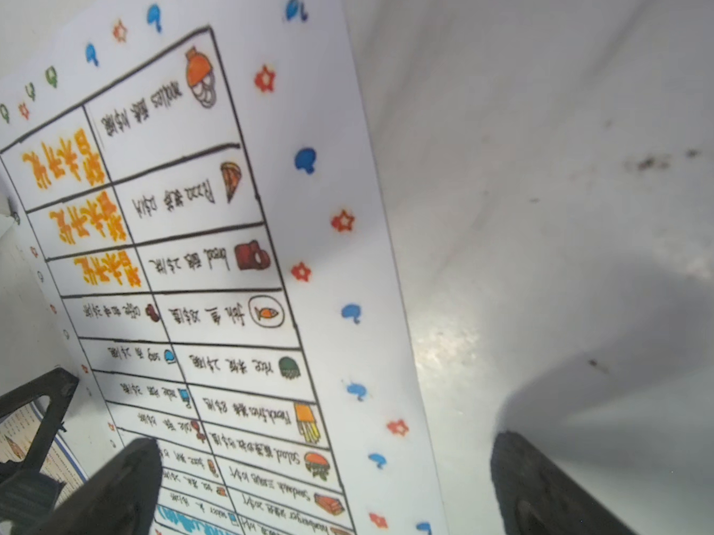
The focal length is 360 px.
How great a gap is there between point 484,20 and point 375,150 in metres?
0.033

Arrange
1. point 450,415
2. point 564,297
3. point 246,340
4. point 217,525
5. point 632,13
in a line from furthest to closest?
1. point 217,525
2. point 246,340
3. point 450,415
4. point 564,297
5. point 632,13

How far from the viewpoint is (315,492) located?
0.153 metres

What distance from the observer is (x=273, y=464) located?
157 millimetres

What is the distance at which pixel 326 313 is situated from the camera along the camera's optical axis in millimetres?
116

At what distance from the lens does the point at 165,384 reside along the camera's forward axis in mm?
171

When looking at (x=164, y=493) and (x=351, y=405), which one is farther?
(x=164, y=493)

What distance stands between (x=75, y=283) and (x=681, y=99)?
230 millimetres

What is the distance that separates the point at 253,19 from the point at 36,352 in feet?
0.853

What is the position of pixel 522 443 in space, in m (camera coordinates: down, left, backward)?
(0.040, -0.039, -0.093)

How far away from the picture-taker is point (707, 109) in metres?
0.067

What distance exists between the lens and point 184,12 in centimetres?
9.5

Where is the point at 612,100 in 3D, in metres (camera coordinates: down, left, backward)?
(-0.030, -0.048, -0.071)

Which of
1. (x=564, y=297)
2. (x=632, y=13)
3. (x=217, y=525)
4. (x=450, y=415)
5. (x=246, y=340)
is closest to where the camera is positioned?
(x=632, y=13)

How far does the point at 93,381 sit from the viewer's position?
20.3cm

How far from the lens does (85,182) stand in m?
0.140

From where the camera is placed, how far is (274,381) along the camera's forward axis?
0.453 ft

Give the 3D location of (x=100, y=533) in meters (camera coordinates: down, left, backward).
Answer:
(0.050, 0.052, -0.070)

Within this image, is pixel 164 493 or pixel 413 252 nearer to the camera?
pixel 413 252

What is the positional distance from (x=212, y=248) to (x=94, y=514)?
0.077 meters

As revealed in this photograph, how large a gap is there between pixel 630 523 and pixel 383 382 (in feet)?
0.226

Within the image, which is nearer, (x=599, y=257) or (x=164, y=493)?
(x=599, y=257)

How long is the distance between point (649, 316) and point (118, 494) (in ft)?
0.393
